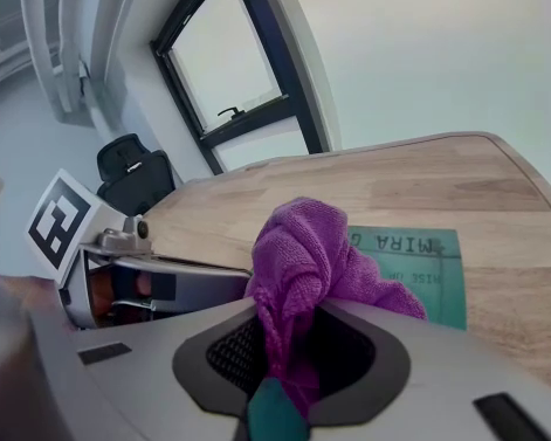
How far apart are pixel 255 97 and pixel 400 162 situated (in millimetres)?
889

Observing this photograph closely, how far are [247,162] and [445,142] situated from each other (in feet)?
3.67

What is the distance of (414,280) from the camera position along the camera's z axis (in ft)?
0.30

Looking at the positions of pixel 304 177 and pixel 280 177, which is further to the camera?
pixel 280 177

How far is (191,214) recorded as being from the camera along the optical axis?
1.644 ft

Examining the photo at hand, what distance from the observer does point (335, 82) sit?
0.60 m

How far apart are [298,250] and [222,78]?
3.932 ft

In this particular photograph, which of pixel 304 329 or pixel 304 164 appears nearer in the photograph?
pixel 304 329

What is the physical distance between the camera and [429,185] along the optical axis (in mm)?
190

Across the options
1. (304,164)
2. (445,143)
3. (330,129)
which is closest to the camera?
(445,143)

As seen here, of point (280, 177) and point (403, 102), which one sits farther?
point (403, 102)

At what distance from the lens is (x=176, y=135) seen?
45.14 inches

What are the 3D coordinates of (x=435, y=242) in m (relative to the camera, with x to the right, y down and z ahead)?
(0.117, 0.019, 0.101)

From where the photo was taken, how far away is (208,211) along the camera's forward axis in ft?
1.50

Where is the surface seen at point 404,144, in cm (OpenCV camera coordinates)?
(28.5, -16.9, 31.4)

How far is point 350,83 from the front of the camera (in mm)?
574

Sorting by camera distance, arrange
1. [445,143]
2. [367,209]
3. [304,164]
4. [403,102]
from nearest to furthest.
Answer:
[367,209] < [445,143] < [304,164] < [403,102]

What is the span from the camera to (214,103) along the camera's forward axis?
103.6 centimetres

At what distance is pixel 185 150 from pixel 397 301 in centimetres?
147.5

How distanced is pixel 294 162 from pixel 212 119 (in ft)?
3.31

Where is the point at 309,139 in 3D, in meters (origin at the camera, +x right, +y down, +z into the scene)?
(0.151, -0.372, 0.756)

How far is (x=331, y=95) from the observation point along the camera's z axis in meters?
0.65

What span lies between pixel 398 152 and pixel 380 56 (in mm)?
509
